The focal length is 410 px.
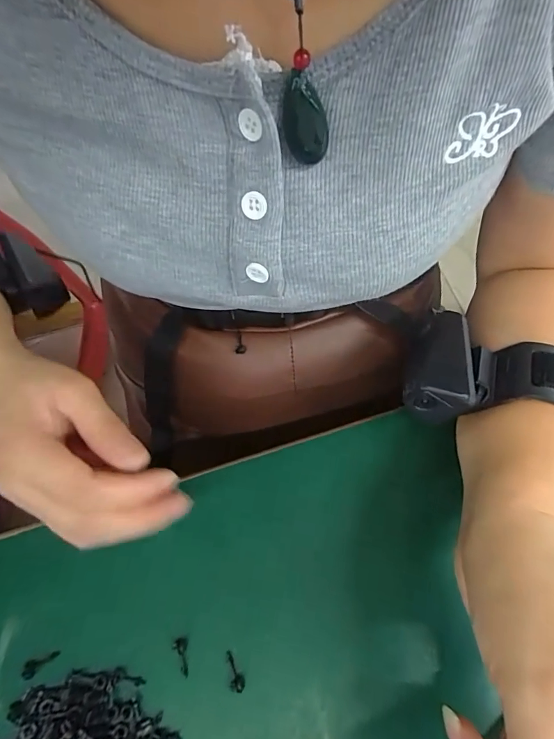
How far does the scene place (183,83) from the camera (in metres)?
0.153

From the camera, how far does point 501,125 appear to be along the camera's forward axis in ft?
0.540

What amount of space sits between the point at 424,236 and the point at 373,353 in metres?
0.121

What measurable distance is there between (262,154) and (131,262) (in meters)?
0.084

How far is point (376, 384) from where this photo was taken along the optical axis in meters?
0.306

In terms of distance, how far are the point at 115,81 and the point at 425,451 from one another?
0.795ft

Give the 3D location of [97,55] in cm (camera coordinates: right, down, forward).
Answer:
(-6.5, -11.4, 14.7)

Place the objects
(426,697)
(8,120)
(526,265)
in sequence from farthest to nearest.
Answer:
(526,265), (426,697), (8,120)

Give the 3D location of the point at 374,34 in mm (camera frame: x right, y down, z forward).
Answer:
(34, -115, 140)

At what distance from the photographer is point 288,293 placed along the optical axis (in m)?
0.211

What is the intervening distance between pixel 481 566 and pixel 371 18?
20.8 centimetres

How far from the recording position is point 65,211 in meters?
0.194

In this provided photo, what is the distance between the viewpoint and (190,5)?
0.140 m

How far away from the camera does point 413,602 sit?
0.235m

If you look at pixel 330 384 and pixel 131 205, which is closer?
pixel 131 205

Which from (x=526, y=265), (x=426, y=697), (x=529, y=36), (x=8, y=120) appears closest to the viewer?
(x=529, y=36)

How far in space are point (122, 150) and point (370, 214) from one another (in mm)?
110

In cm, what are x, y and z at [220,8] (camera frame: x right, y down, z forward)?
(-1.9, -12.4, 13.9)

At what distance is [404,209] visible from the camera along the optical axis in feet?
0.594

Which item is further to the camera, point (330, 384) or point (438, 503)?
point (330, 384)

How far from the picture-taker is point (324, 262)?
0.196 meters

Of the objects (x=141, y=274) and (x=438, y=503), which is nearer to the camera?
(x=141, y=274)

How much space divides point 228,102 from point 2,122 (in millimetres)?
103
